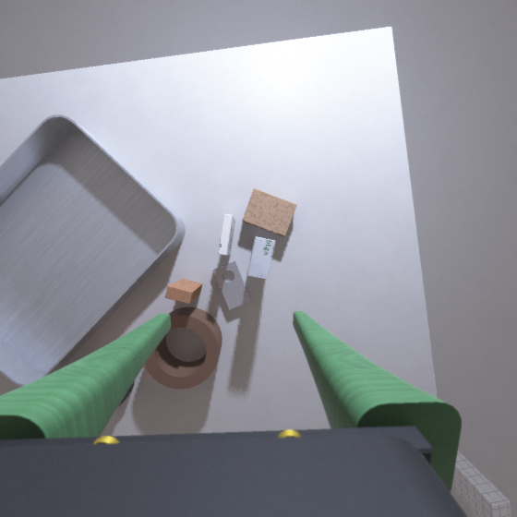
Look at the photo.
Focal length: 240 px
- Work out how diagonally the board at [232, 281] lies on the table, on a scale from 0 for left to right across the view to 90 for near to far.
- around 69°
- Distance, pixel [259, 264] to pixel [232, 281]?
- around 91mm
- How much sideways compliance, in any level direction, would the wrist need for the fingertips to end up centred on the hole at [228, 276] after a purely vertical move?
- around 26mm
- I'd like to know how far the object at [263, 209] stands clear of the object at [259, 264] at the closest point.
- around 16mm
